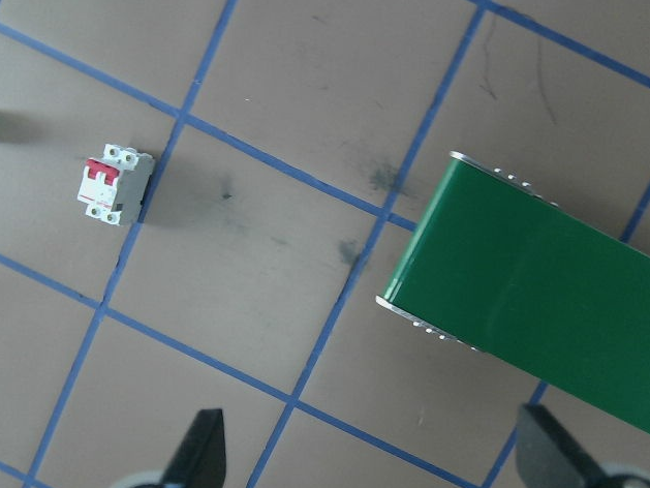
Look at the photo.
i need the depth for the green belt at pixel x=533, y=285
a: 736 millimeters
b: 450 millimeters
b: 450 millimeters
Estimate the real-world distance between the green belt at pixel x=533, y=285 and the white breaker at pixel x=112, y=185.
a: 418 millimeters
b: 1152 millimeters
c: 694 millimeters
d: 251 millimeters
a: 418 millimeters
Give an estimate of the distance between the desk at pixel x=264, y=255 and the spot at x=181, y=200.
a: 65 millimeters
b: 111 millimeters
b: 111 millimeters
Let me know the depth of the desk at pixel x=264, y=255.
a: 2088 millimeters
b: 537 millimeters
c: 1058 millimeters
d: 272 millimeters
b: 537 millimeters
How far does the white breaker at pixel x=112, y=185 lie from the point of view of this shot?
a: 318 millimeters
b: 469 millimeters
b: 469 millimeters
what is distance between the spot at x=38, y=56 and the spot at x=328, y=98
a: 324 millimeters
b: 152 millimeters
a: 324 millimeters
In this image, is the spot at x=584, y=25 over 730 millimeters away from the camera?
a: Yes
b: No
b: No
